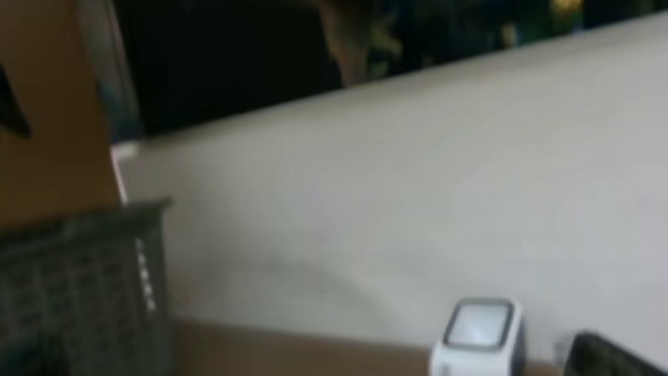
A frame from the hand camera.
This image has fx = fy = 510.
(1) Can you see whether the point at (x=139, y=133) or the point at (x=371, y=84) is farther from the camera?
Solution: I'd go with the point at (x=139, y=133).
(2) Could you figure out which of the point at (x=95, y=329) and the point at (x=356, y=116) is farther away?
Solution: I think the point at (x=356, y=116).
(3) Does the point at (x=49, y=10) lie beyond 36cm of the camera? Write 1 for yes and 0 for no.
Solution: 1
(4) From where this photo was taken, how far away is the point at (x=581, y=33)?
Solution: Roughly 56.4cm from the viewpoint.
(5) What's the distance from my viewpoint to the point at (x=133, y=13)?
Solution: Its depth is about 95.9cm.
(6) Give me the direct distance from the point at (x=581, y=33) to the point at (x=133, y=13).
Solution: Roughly 78.6cm in a straight line.
(7) If you measured straight from the point at (x=49, y=10) to the point at (x=356, y=116) with a ruler, what would you get?
Solution: I'd say 59.5cm.
